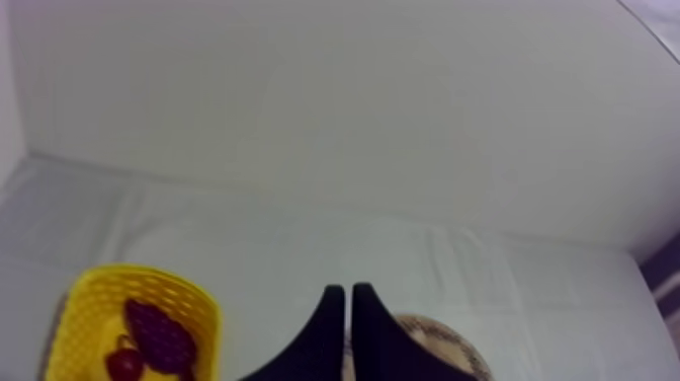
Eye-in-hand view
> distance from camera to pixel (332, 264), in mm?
Roughly 689 mm.
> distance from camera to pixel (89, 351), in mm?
Roughly 390 mm.
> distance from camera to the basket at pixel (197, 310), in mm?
Roughly 473 mm.
